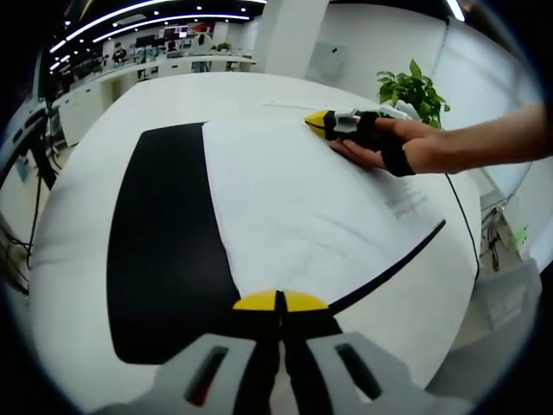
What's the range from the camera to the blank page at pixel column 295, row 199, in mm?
185 mm

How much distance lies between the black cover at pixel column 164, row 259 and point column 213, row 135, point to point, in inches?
7.7 in

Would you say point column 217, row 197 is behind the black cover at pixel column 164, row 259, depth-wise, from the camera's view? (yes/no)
yes

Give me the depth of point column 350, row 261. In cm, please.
14.6 cm

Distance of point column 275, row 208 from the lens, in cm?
17.2 cm

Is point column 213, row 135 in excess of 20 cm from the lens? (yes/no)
yes

